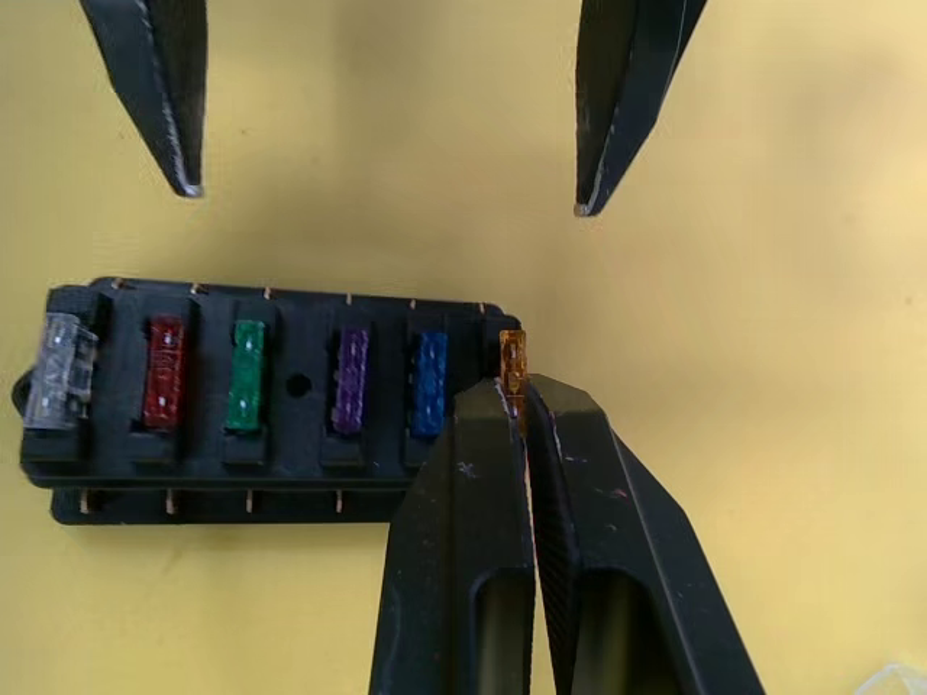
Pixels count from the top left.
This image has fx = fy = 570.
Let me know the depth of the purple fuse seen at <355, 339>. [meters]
0.114 m
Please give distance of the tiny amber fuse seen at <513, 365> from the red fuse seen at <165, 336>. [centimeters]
6.5 cm
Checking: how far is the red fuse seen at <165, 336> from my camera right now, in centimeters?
10.5 cm
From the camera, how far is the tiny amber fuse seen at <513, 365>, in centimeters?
10.9 cm
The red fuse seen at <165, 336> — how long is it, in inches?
0.8 in
